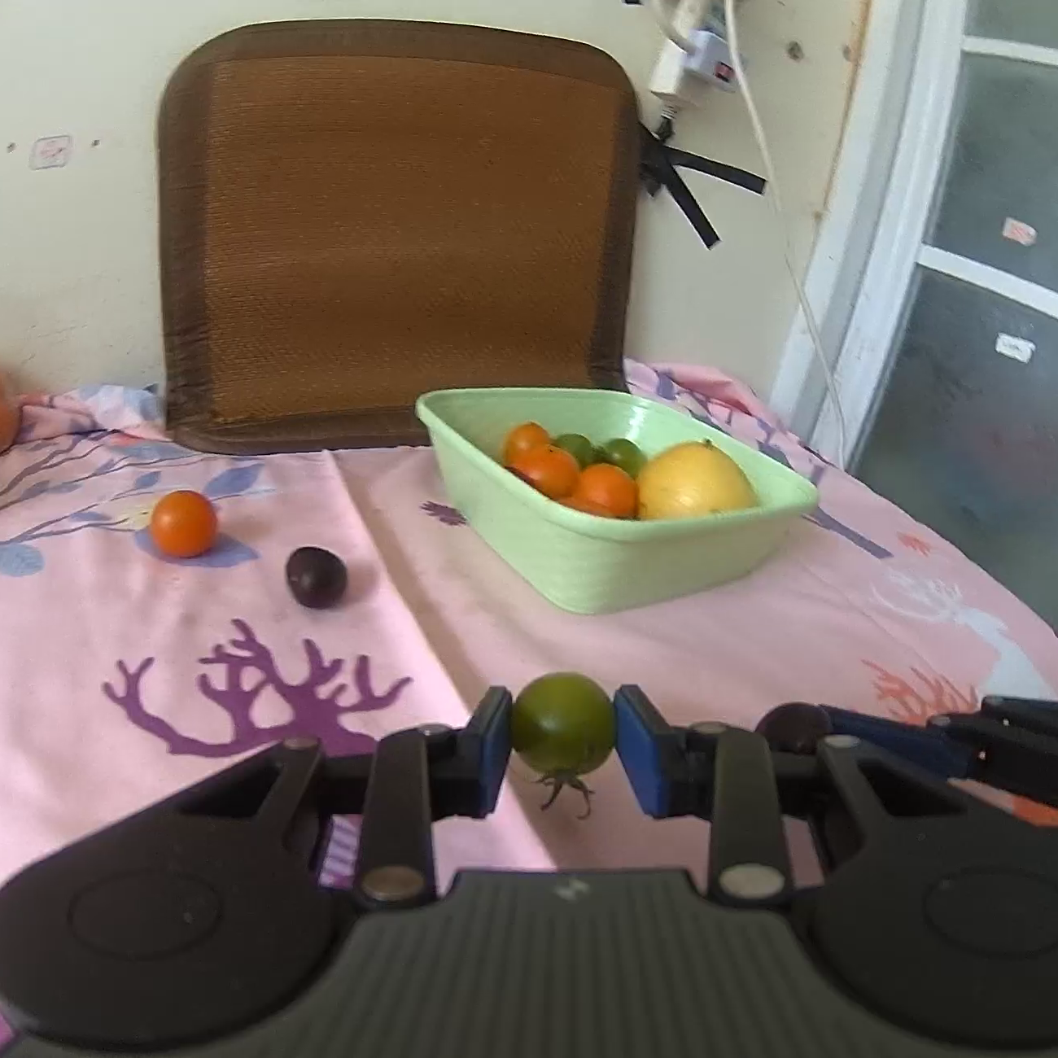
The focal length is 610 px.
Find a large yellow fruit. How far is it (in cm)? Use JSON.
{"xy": [689, 479], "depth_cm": 28.3}
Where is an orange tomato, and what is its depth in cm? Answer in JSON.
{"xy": [183, 523], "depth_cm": 22.3}
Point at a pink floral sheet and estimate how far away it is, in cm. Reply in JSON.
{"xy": [84, 674], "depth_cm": 16.1}
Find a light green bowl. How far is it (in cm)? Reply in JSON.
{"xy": [586, 563], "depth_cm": 23.5}
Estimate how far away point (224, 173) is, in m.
0.31
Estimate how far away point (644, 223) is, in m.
0.50
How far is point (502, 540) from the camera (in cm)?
27.4
